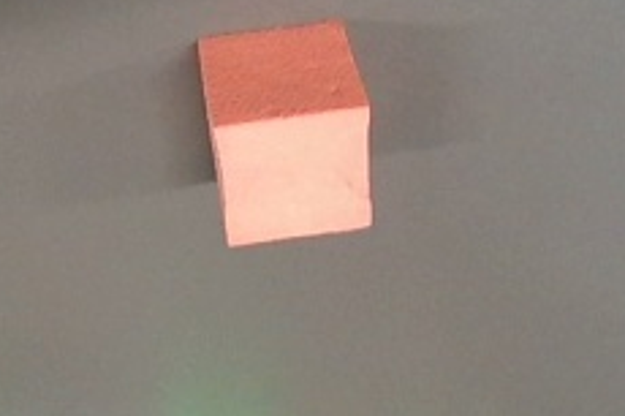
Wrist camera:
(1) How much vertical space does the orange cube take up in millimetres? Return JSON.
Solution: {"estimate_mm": 57}
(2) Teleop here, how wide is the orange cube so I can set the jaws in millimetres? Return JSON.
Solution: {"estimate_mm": 60}
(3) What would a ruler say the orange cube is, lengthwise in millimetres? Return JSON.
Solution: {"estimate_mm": 85}
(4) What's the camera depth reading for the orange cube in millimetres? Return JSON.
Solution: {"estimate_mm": 396}
